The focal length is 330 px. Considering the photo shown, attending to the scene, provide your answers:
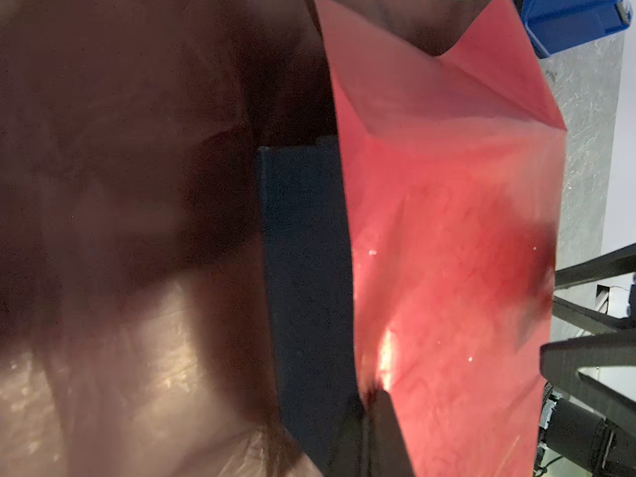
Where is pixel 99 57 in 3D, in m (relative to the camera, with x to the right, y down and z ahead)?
(-0.066, -0.052, 0.110)

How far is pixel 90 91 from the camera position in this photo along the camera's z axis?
110 mm

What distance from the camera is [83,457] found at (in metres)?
0.128

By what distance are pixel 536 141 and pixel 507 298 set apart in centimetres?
6.2

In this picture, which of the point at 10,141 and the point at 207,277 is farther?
the point at 207,277

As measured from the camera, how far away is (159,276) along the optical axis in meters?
0.131

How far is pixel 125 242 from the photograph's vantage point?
0.123 m

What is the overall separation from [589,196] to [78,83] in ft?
1.801

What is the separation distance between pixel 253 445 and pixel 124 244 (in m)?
0.106

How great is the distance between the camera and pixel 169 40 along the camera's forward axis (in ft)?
0.389

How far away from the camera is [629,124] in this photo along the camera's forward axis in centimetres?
44.7

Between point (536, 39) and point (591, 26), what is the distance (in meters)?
0.037

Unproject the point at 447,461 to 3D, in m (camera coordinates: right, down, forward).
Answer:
(0.048, 0.077, 0.120)

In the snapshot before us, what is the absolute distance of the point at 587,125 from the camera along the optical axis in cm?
37.5

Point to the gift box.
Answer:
(307, 265)

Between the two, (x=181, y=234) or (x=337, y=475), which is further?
(x=181, y=234)

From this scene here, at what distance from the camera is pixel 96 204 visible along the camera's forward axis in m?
0.117
